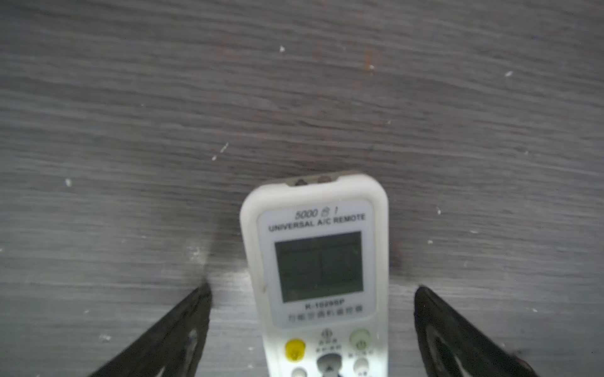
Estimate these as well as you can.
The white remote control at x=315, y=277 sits 27mm from the gripper's fingertips.
